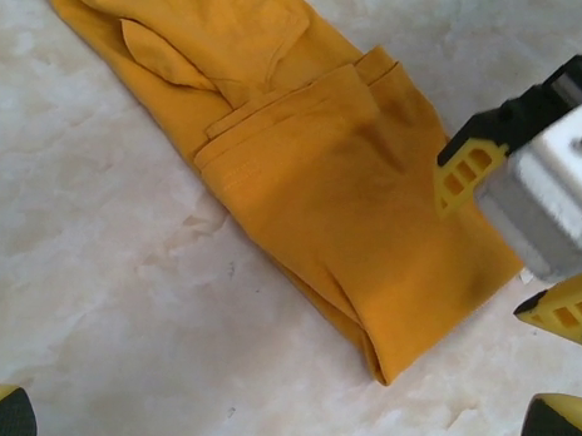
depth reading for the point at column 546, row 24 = 496 mm
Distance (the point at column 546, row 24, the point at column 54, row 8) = 453 mm
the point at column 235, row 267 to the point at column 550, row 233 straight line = 191 mm
